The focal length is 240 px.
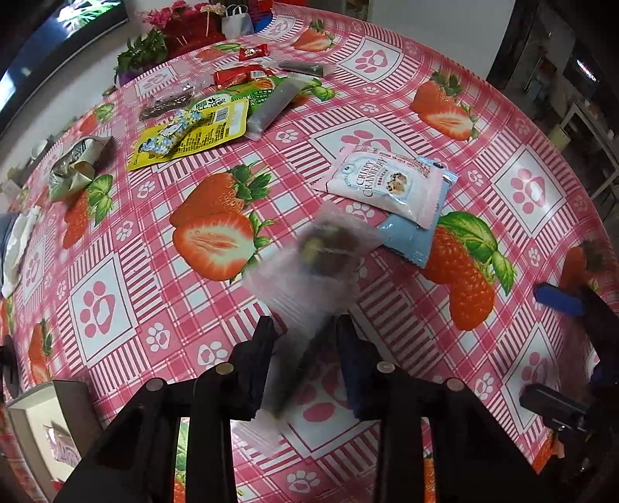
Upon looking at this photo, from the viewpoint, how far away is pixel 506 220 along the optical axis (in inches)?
5.96

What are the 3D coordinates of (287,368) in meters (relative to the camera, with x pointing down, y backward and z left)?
(0.056, -0.119, 0.009)

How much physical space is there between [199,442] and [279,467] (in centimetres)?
8.8

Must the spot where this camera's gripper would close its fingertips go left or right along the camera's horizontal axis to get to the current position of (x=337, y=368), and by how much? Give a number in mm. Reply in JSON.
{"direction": "right", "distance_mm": 18}

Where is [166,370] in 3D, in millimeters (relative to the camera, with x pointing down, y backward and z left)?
(65, -117, 83)

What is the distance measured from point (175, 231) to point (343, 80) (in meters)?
0.248

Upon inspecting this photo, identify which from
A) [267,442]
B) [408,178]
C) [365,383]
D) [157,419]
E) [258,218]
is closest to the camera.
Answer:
[157,419]

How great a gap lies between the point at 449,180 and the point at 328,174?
3.71 inches

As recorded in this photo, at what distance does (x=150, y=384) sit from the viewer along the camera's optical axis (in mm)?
65

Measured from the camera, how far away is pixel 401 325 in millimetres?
126

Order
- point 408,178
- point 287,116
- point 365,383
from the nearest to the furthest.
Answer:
1. point 365,383
2. point 408,178
3. point 287,116

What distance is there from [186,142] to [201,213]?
0.085 metres

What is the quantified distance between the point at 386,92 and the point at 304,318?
255mm

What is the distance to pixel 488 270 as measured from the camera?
0.449 feet

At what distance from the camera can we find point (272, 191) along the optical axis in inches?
6.25

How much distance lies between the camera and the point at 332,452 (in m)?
0.102

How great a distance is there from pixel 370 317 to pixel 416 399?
0.070 m

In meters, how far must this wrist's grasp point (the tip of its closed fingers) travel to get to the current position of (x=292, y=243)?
0.050

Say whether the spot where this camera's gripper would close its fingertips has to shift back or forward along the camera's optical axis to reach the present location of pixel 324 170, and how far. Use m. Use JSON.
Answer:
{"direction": "forward", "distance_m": 0.035}

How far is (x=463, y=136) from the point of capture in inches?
6.91

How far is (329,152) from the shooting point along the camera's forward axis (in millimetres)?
172

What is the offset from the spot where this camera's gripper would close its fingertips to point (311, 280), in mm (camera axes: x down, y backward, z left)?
(-26, -1, -5)

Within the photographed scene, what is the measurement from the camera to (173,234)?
0.486 feet

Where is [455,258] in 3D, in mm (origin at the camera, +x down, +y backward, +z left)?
(-4, -140, -104)

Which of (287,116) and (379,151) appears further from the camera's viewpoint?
(287,116)

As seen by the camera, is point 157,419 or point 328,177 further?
point 328,177
